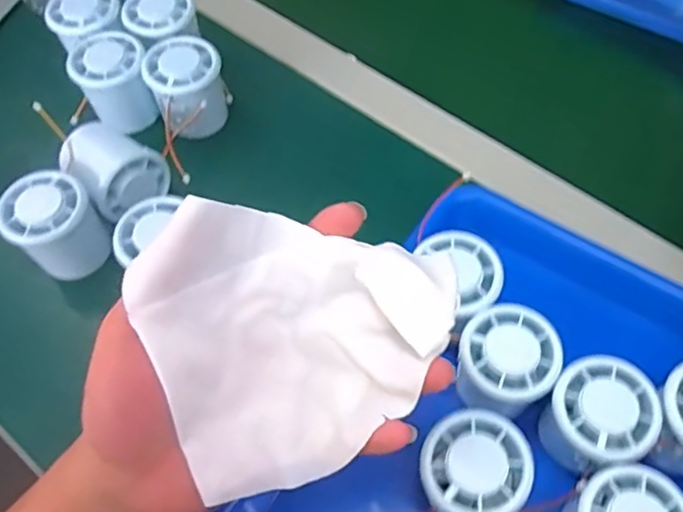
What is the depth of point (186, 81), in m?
0.454
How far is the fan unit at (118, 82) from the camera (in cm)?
48.8
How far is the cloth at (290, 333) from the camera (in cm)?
28.4
